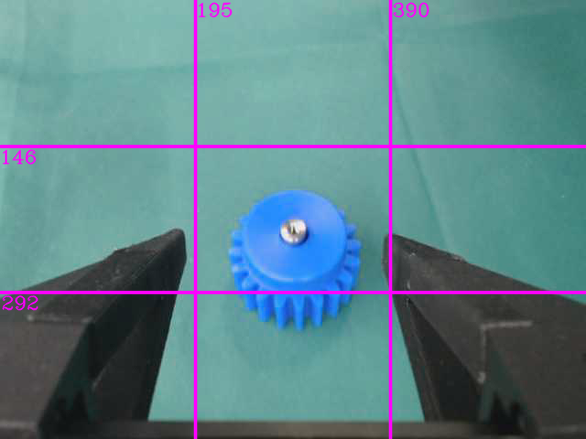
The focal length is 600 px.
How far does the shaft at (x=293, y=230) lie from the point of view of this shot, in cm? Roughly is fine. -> 28 cm.
